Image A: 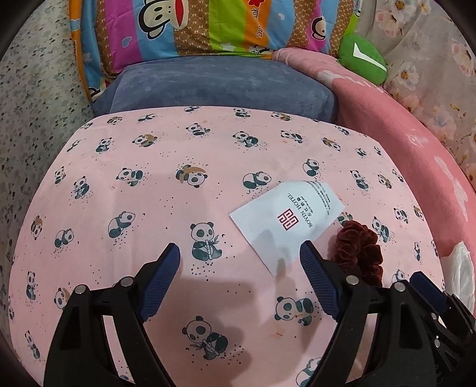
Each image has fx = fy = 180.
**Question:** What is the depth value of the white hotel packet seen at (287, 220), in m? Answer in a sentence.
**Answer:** I'd estimate 0.161m.

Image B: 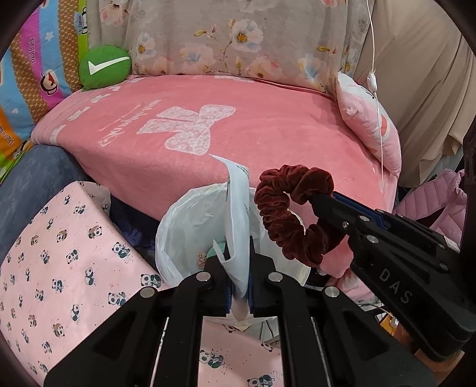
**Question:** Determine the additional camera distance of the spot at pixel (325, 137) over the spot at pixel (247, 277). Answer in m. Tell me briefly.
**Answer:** Roughly 0.412m farther from the camera.

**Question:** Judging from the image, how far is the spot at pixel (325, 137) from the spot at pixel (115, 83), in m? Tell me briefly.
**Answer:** Around 1.145m.

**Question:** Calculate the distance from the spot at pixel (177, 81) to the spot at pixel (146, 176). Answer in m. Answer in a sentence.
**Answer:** My estimate is 0.607m.

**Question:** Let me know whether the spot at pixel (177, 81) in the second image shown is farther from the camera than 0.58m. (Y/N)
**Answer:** Y

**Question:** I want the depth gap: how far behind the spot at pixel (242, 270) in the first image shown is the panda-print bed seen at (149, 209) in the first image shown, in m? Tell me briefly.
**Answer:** About 0.024m further away.

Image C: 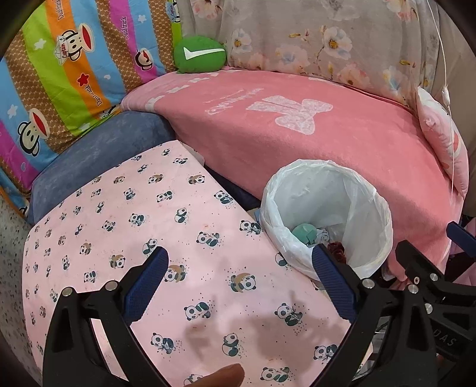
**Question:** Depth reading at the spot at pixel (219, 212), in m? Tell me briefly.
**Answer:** Estimated at 0.317m.

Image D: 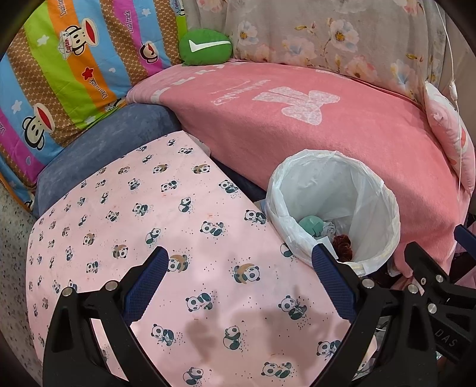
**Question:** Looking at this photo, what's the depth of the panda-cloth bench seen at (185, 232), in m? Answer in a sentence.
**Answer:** I'd estimate 0.279m.

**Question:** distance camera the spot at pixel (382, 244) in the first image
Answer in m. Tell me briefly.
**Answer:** Depth: 0.168m.

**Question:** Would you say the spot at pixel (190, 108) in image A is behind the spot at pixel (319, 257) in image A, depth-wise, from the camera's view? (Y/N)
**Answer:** Y

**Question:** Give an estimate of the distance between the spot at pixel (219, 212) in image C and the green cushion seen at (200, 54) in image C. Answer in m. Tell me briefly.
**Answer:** ~1.122m

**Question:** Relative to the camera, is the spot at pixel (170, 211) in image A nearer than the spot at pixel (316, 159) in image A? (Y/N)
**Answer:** Y

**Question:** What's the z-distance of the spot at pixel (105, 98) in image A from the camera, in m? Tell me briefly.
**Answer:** Around 0.479m.

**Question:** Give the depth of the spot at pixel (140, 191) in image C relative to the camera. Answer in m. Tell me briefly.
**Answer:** About 0.365m from the camera.

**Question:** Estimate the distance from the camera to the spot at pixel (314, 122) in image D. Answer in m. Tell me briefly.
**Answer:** Looks like 0.390m.

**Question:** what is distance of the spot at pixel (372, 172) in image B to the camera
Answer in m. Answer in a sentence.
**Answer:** The depth is 0.440m.

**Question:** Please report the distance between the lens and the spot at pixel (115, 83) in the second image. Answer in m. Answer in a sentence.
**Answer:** I'd say 0.760m.

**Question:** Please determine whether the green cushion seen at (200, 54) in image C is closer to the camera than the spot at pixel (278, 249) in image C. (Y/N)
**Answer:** N

